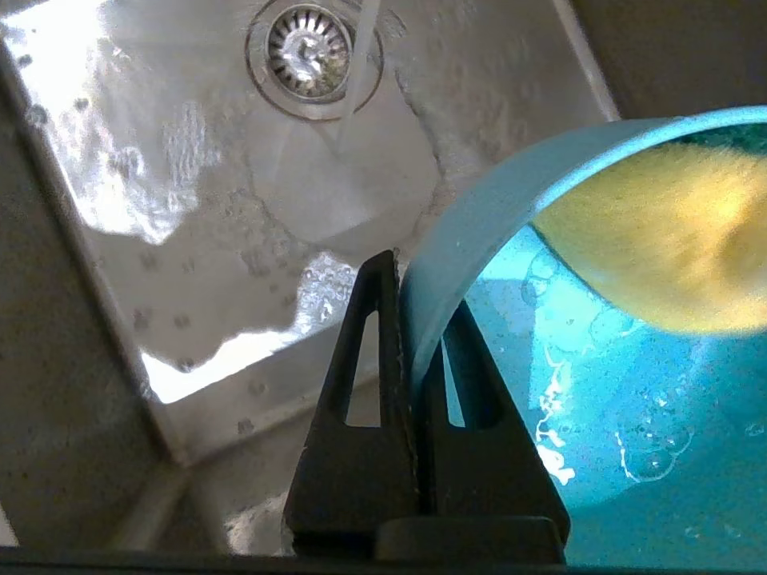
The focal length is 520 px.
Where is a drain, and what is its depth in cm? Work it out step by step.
Pixel: (310, 44)
Endpoints: (269, 53), (350, 53)
Size in pixels = 350 - 269 = 81 px
True size ~ 7.1 cm
Depth = focal length * true size / size in pixels = 520 * 7.1 / 81 = 45.6 cm
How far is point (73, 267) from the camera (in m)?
0.384
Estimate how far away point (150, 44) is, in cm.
42.1
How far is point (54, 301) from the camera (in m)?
0.327
